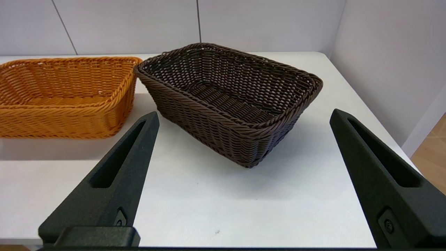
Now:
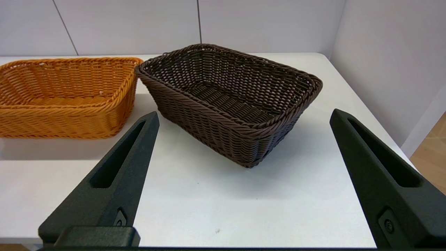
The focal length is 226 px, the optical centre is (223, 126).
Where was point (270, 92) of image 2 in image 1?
[270, 91]
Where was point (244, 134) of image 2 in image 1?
[243, 134]
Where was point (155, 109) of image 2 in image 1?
[155, 109]
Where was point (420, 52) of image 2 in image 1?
[421, 51]
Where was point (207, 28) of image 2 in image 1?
[207, 26]
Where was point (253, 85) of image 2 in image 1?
[252, 84]
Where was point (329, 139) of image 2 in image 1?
[329, 138]
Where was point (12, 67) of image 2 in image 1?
[10, 66]
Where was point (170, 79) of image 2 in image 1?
[170, 79]
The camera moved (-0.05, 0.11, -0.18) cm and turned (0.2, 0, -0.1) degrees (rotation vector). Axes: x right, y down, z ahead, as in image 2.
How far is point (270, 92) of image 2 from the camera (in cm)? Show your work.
In image 1: (270, 91)
Lens distortion: small
Corrected for the turn = (270, 91) rotated by (-0.2, 0, 0.1) degrees = (270, 92)
Disparity in x = 270 - 270 = 0 px, too small to triangulate
Depth ≈ 43.1 cm
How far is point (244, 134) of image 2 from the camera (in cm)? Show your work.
In image 1: (243, 134)
Lens distortion: small
Corrected for the turn = (243, 134) rotated by (-0.2, 0, 0.1) degrees = (243, 135)
Disparity in x = 243 - 244 = -1 px, too small to triangulate
Depth ≈ 27.6 cm
